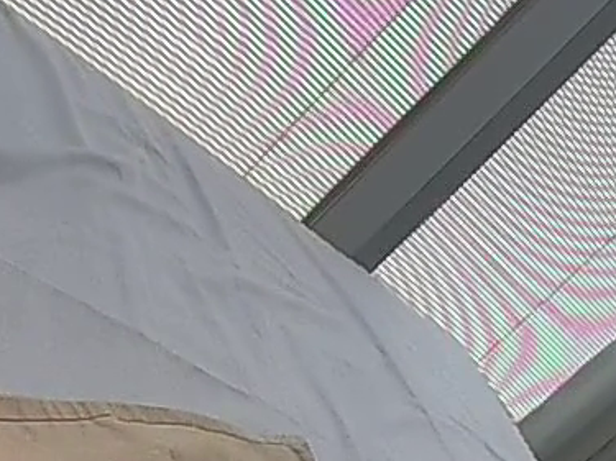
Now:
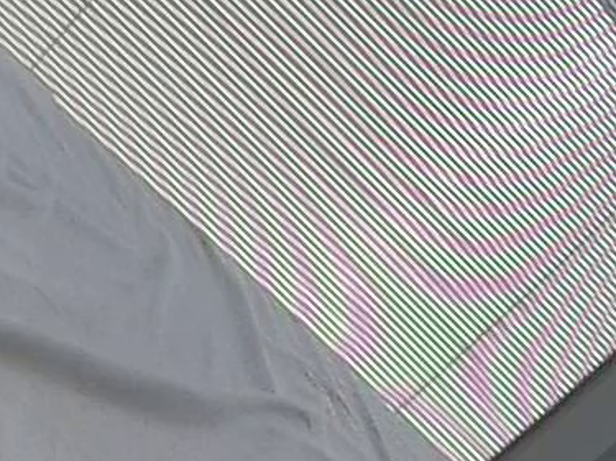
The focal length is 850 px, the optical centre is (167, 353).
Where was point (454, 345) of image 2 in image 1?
[286, 93]
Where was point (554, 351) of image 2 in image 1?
[371, 92]
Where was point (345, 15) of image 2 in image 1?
out of view
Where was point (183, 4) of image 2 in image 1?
out of view
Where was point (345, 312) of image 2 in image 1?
[162, 70]
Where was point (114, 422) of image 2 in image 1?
out of view
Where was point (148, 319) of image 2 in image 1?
out of view
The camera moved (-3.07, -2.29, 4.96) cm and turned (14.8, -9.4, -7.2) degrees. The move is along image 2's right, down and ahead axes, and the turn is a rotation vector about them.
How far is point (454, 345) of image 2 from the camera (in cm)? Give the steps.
In image 1: (286, 93)
Lens distortion: too large to triangulate
Depth by eye ≈ 134.4 cm
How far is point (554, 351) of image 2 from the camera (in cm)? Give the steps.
In image 1: (371, 92)
Lens distortion: too large to triangulate
Depth by eye ≈ 136.8 cm
